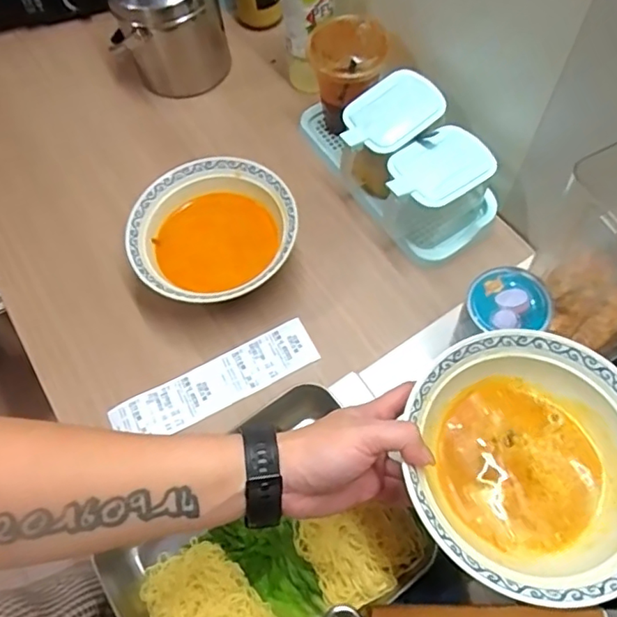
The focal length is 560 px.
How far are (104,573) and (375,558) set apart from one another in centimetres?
23.8

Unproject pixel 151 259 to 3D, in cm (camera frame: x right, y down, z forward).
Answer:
(-17.5, -5.5, 62.7)

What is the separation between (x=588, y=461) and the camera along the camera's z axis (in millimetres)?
427

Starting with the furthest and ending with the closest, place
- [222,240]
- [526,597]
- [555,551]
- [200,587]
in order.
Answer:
[222,240] → [200,587] → [555,551] → [526,597]

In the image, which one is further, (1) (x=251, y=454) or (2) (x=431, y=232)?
(2) (x=431, y=232)

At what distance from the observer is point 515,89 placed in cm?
61.0

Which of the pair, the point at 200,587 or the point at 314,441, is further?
the point at 200,587

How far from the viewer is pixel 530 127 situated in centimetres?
60.3

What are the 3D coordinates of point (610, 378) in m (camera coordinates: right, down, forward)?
(0.228, 0.053, 0.420)

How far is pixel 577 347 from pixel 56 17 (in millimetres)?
908

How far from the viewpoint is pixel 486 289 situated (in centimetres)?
49.9

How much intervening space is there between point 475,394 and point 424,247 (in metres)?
0.255

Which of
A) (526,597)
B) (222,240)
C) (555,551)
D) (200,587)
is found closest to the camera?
(526,597)

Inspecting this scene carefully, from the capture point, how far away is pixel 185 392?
23.90 inches

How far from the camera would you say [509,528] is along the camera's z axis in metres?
0.408

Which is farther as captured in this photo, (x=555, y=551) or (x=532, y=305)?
(x=532, y=305)

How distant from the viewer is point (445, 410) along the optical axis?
0.439 metres

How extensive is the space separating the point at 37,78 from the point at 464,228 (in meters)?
0.745

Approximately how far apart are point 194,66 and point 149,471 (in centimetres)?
61.3

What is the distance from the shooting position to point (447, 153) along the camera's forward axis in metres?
0.603

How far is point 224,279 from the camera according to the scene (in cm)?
63.4

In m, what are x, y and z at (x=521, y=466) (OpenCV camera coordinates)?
(0.164, 0.121, 0.430)

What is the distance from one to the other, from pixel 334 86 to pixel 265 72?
0.204m
